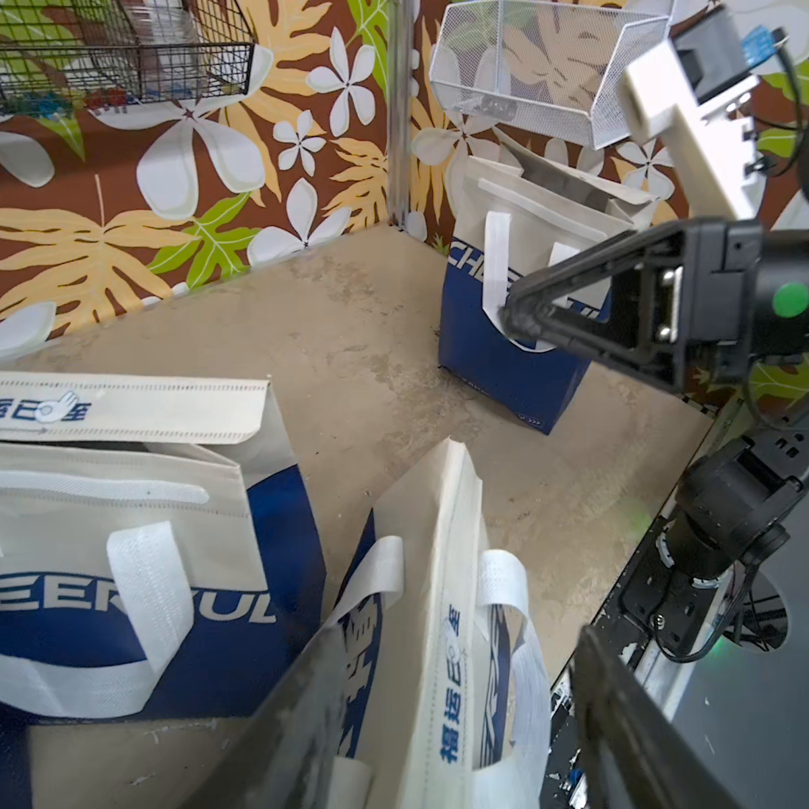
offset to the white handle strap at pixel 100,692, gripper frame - 20.3 centimetres to the left, then 16.5 centimetres down, then 9.4 centimetres forward
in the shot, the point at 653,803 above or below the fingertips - below
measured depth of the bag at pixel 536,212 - 45.4 centimetres
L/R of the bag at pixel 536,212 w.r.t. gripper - right
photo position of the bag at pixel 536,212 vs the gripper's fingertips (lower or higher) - higher
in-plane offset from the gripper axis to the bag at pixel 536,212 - 7.5 centimetres to the right, then 3.8 centimetres up
